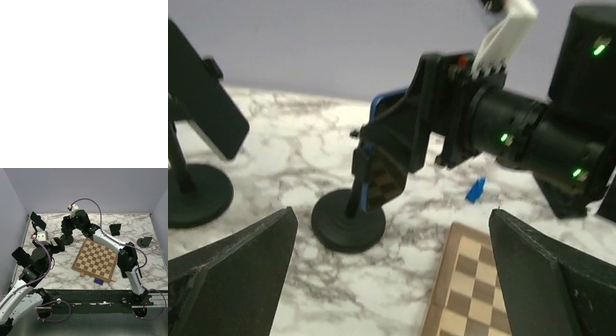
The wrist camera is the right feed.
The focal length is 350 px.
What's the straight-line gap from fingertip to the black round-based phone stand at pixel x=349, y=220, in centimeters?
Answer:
Distance is 37.2 cm.
